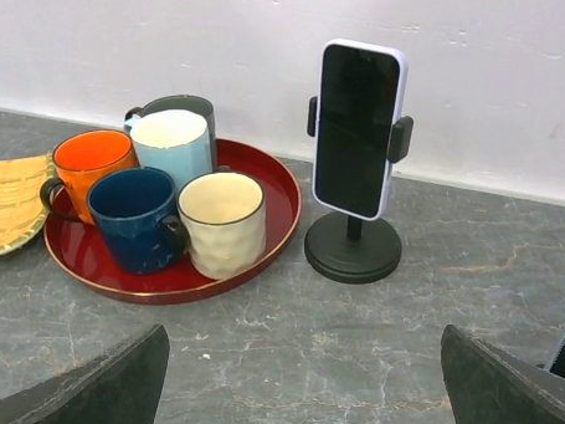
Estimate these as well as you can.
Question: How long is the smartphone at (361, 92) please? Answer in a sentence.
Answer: A ruler laid along the smartphone at (361, 92) would read about 5.9 in.

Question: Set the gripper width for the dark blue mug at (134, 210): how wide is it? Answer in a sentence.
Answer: The dark blue mug at (134, 210) is approximately 3.0 in in width.

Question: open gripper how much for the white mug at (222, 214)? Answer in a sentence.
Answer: The estimated width of the white mug at (222, 214) is 3.1 in.

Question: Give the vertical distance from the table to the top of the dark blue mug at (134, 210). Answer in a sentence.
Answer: Measured up from the table, the highest point of the dark blue mug at (134, 210) is at 3.5 in.

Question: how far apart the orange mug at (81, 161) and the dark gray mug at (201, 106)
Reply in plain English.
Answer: Straight-line distance, the orange mug at (81, 161) to the dark gray mug at (201, 106): 6.5 in.

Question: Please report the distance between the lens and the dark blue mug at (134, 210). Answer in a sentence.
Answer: As far as I can tell, the dark blue mug at (134, 210) is 21.5 in from the camera.

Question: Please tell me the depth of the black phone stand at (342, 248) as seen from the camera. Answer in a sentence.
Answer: The camera sees the black phone stand at (342, 248) at a depth of 21.7 in.

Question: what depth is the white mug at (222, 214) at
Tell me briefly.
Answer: The depth of the white mug at (222, 214) is 18.7 in.

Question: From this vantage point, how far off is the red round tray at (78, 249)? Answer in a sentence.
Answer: The camera sees the red round tray at (78, 249) at a depth of 22.0 in.

